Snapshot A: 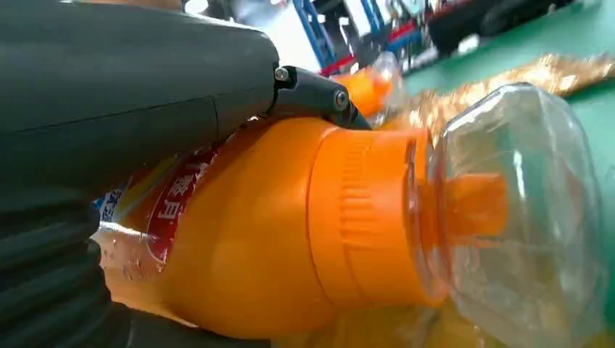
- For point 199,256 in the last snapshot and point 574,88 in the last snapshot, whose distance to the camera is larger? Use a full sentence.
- Comparing point 199,256 in the last snapshot with point 574,88 in the last snapshot, the object at greater depth is point 574,88 in the last snapshot.
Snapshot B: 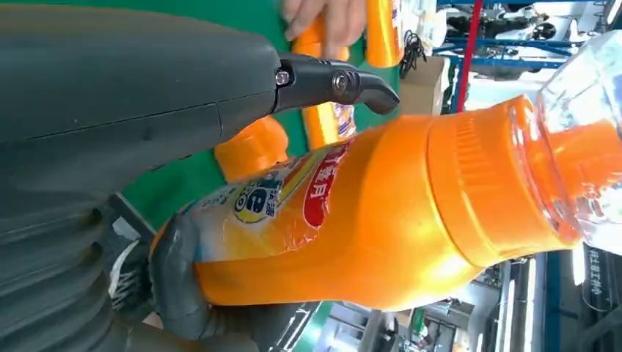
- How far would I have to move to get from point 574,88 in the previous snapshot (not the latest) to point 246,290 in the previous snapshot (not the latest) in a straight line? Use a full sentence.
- The vector from point 574,88 in the previous snapshot (not the latest) to point 246,290 in the previous snapshot (not the latest) has a length of 26.1 cm.
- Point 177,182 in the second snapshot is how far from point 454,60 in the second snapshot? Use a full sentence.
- The Euclidean distance from point 454,60 in the second snapshot to point 177,182 in the second snapshot measures 259.7 cm.
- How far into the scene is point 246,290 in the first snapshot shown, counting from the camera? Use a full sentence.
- From the look of it, point 246,290 in the first snapshot shown is 9.7 cm from the camera.
